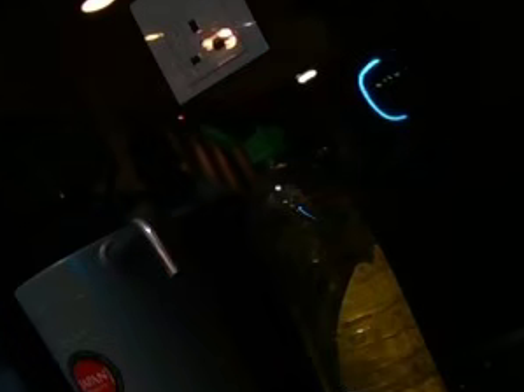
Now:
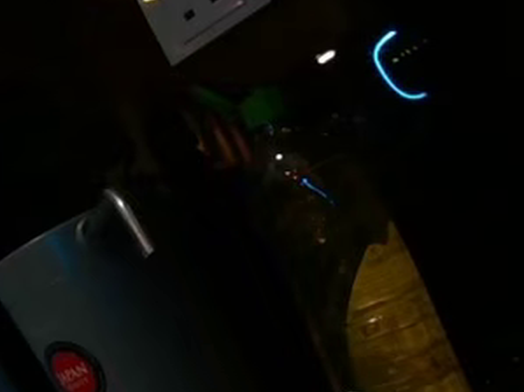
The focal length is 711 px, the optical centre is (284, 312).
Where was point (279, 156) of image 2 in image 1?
[278, 187]
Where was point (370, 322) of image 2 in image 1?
[358, 333]
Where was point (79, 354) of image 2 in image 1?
[100, 362]
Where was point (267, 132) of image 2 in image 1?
[267, 166]
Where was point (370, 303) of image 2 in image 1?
[358, 316]
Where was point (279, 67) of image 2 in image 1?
[276, 106]
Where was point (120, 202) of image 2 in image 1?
[147, 229]
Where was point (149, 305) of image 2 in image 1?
[163, 318]
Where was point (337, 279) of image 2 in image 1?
[329, 294]
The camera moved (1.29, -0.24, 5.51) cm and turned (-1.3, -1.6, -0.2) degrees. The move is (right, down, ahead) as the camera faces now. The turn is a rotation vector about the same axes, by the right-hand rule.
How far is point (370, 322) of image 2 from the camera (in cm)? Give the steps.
Same point in image 1: (358, 333)
Lens distortion: small
With the camera's turn undone = (358, 333) rotated by (1.3, 1.6, 0.2) degrees = (378, 317)
Parallax in x = 378 - 370 = 8 px, too small to triangulate
Estimated depth ≈ 44.0 cm
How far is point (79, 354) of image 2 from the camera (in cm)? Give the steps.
Same point in image 1: (100, 362)
Lens distortion: small
With the camera's turn undone = (100, 362) rotated by (1.3, 1.6, 0.2) degrees = (121, 345)
Parallax in x = 121 - 79 = 42 px
Pixels from centre = 121 - 284 = -163 px
Depth = (focal length * move right - pixels from centre * move ahead) / parallax = (711 * 1.29 - (-163) * 5.51) / 42 = (917.19 - (-898.13)) / 42 = 1815.32 / 42 = 43.2 cm
